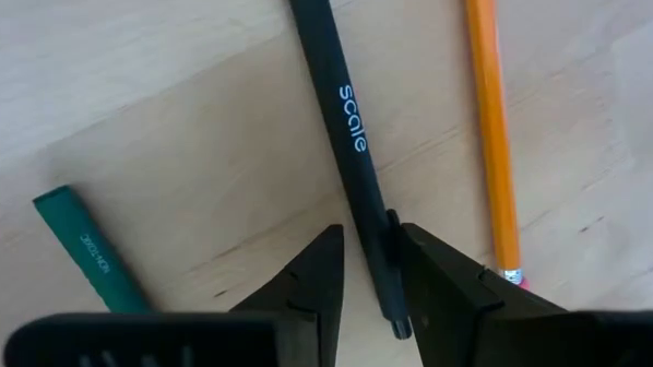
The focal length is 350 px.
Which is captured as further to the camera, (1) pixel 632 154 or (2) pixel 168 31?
(1) pixel 632 154

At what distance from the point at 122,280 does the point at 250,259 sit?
0.108 feet

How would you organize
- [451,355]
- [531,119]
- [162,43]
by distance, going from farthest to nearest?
[531,119] → [162,43] → [451,355]

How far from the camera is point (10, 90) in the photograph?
8.3cm

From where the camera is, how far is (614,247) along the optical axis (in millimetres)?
132

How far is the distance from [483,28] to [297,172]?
0.224ft

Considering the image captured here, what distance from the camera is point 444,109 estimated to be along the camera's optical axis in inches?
4.15

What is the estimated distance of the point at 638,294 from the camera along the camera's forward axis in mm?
140

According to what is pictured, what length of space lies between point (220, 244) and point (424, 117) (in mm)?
70

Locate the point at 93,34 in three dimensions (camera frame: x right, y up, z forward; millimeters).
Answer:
(-55, 35, 84)

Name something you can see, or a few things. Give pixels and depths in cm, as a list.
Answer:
- green crayon [90, 251]: 8.9 cm
- orange pencil [489, 125]: 10.8 cm
- black pen [344, 135]: 9.7 cm

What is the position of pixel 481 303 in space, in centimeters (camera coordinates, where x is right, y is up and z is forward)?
(2.6, -2.0, 5.9)

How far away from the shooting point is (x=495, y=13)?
0.102 m

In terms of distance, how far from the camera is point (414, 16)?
0.097 metres

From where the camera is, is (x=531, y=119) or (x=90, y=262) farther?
(x=531, y=119)

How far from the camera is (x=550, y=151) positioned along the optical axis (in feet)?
0.382

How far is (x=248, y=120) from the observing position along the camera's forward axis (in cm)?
9.5

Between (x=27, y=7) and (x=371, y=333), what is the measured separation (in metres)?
0.127
